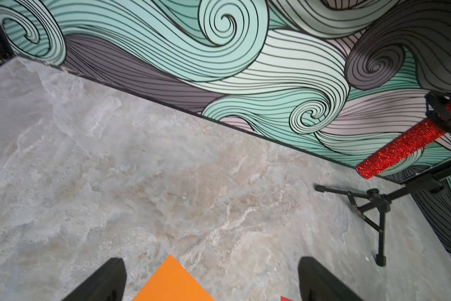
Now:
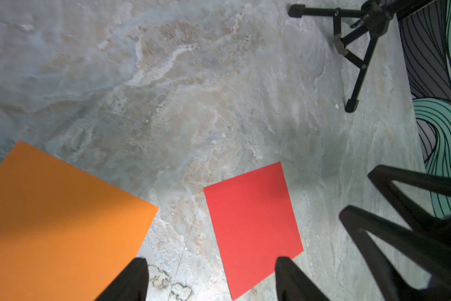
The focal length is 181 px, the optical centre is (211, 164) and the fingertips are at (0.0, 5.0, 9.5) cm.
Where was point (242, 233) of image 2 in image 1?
out of view
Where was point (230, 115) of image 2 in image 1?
[279, 254]
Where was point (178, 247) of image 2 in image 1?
out of view
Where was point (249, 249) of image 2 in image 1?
out of view
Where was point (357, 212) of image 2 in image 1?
out of view
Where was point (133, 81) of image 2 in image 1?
[224, 227]
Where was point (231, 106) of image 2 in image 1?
[279, 248]
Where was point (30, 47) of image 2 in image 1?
[183, 206]
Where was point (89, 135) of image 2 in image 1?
[199, 256]
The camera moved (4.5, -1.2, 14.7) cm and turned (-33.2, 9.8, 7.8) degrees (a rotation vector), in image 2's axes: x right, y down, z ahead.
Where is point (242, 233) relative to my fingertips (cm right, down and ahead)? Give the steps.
Same point in image 1: out of view, so can't triangulate
Depth ≈ 21.0 cm
Right of the camera ≈ 3.6 cm
Down from the camera ≈ 7.6 cm
From the fingertips = (right, down, depth) - fingertips = (3.6, 7.6, 21.0) - (0.0, 5.0, 9.5) = (3.6, 2.6, 11.5) cm
Between the fingers? no
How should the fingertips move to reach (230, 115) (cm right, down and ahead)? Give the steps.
Same point in image 1: (279, 254)
Lens distortion: small, but non-square pixels can throw off triangulation
Depth ≈ 22.2 cm
Right of the camera ≈ 2.3 cm
Down from the camera ≈ -5.6 cm
From the fingertips = (right, down, depth) - fingertips = (2.3, -5.6, 22.2) - (0.0, 5.0, 9.5) = (2.3, -10.6, 12.7) cm
Between the fingers? no
